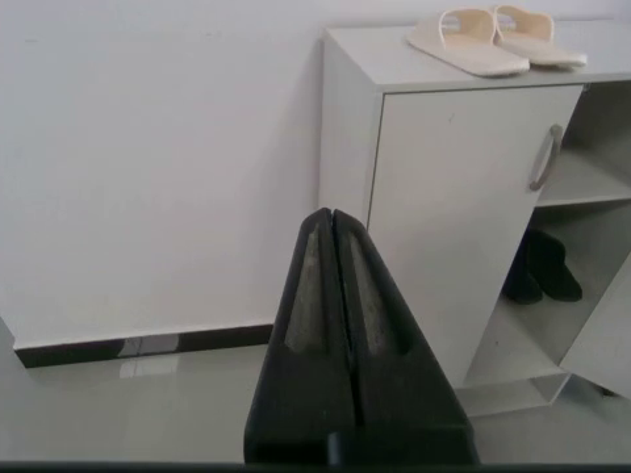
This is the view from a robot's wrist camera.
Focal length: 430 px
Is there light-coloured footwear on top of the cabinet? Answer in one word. Yes
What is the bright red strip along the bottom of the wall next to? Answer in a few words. The strip is black, next to the floor.
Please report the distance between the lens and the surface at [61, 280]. The z-distance from the camera to the surface at [61, 280] is 496 mm.
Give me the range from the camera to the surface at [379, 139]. The range from the camera to the surface at [379, 139] is 277 mm.
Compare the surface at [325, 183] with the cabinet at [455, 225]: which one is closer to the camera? The surface at [325, 183] and the cabinet at [455, 225] differ in depth, and the closer of them is the cabinet at [455, 225].
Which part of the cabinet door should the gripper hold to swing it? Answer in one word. Handle
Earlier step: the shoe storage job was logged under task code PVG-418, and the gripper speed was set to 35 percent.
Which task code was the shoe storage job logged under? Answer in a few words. PVG-418
